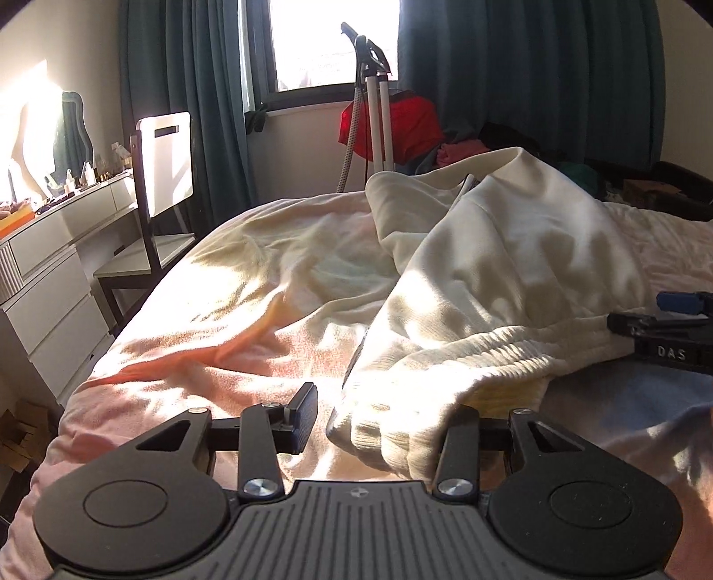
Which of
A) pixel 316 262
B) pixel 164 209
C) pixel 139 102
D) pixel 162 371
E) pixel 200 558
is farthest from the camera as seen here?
pixel 139 102

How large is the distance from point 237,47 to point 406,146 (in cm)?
100.3

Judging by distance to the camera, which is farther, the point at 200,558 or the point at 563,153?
the point at 563,153

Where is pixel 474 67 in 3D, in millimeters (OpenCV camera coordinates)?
(511, -1127, 1151)

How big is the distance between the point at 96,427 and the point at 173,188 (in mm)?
1138

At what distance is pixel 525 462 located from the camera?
0.215 feet

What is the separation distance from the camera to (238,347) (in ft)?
0.84

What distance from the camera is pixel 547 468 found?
6.1 cm

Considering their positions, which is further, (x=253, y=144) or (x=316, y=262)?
(x=253, y=144)

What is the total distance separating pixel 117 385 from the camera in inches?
8.61

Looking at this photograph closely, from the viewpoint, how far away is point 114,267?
1093 mm

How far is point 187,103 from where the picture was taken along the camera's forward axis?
1.28m

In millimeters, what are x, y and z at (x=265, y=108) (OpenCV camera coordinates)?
(-500, -1048, 1410)

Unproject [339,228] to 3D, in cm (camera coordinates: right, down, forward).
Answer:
(-3.2, -11.6, 44.2)

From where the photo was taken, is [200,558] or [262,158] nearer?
[200,558]

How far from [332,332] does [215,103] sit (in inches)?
63.88

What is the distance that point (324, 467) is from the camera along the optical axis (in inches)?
6.49

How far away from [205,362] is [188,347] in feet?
0.07

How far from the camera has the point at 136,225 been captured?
144.8 cm

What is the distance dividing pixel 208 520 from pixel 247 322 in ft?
0.79

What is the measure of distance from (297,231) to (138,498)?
42.1 cm

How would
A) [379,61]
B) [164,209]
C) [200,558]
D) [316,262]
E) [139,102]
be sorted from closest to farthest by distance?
1. [200,558]
2. [316,262]
3. [379,61]
4. [164,209]
5. [139,102]

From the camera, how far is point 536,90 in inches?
45.83
